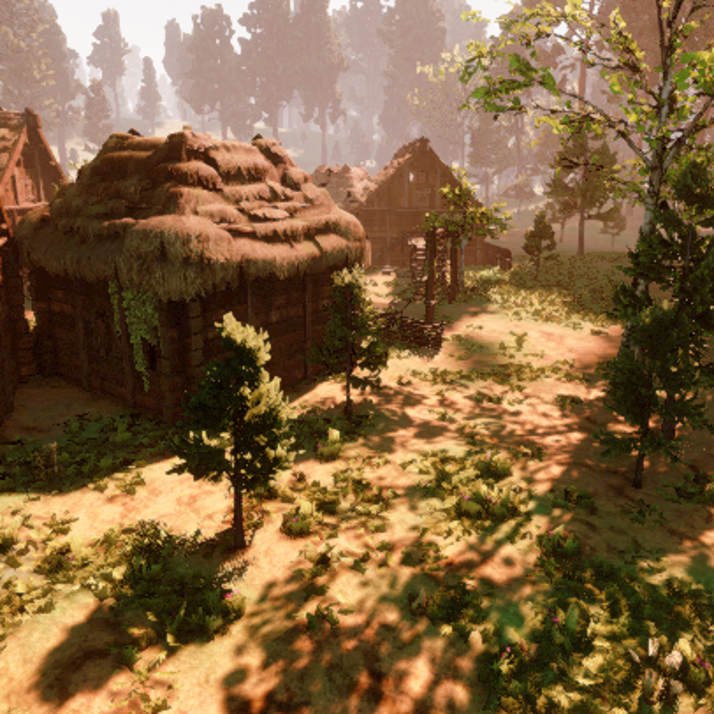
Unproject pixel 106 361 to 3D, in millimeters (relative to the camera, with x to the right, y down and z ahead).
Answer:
(-6183, 30, 15150)

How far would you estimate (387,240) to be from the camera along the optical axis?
35.5 m

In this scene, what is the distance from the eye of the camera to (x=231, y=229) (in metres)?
13.0

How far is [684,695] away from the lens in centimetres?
639

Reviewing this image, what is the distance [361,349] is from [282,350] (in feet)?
9.71

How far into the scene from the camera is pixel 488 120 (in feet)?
225

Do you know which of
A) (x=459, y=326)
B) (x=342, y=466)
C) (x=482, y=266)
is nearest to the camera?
(x=342, y=466)

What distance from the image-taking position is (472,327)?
21.2m

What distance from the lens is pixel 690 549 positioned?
28.8 feet

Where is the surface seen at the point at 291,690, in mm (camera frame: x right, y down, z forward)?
(-697, 3792, 6958)

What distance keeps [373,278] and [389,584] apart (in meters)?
22.6

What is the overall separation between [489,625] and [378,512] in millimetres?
3010

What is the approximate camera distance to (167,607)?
8246 millimetres

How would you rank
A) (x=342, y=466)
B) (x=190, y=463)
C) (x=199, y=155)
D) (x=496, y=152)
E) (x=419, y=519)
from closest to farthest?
(x=190, y=463)
(x=419, y=519)
(x=342, y=466)
(x=199, y=155)
(x=496, y=152)

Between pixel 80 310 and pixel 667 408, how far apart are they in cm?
1391

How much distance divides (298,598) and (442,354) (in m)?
12.0

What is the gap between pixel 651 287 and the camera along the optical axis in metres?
26.5

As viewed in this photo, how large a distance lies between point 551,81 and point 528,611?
1529 cm

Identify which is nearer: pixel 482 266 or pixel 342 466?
pixel 342 466

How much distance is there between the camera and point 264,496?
423 inches

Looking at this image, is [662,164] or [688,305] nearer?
[688,305]

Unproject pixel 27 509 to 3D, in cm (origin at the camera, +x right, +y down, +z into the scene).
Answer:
(-535, 245, 1034)
